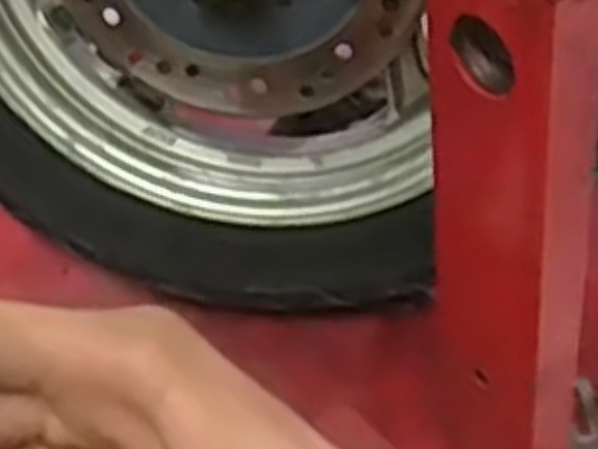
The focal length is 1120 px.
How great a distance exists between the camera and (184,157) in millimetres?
621

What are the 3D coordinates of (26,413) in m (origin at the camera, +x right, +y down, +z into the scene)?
(-0.055, 0.038, 0.241)

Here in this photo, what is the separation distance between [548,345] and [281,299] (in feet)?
1.123

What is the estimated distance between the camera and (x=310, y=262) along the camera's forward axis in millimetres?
610

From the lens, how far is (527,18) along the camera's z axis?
0.728ft

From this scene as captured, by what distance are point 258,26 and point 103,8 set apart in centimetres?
7.5

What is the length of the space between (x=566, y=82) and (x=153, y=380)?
10.5 cm

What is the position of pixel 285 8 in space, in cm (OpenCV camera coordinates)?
(-0.6, -10.3, 52.7)

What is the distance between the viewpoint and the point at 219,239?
24.23 inches

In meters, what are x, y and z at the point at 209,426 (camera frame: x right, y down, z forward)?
(-0.017, 0.040, 0.227)

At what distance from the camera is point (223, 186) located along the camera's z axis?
0.614 metres

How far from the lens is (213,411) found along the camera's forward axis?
23.0cm

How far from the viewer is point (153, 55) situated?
54.8cm

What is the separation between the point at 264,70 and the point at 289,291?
5.48 inches

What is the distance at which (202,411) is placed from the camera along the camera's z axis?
229 millimetres

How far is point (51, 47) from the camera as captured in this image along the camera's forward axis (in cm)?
61.0
